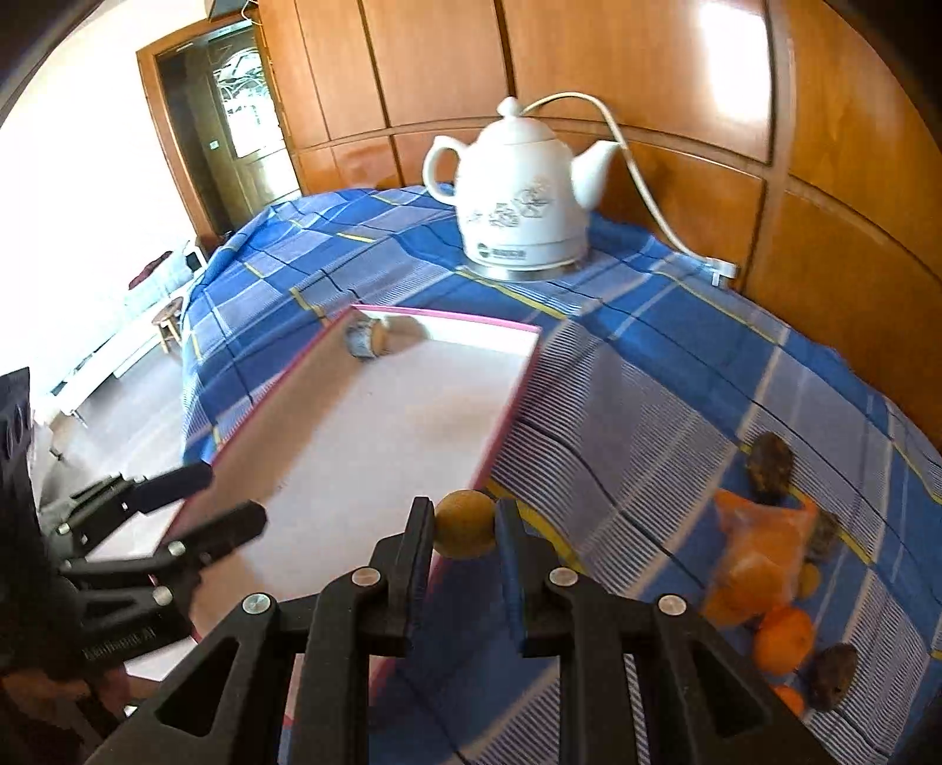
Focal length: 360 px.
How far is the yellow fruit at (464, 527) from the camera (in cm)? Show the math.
Physical span ≈ 2.4 cm
Edges: (464, 489), (464, 558)
Apparent span = 558 - 489 = 69 px
Distance from the camera = focal length * physical span / apparent span = 360 * 2.4 / 69 = 12.5 cm
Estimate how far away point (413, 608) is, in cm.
7.1
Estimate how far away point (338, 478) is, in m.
0.23
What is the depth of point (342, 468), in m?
0.24
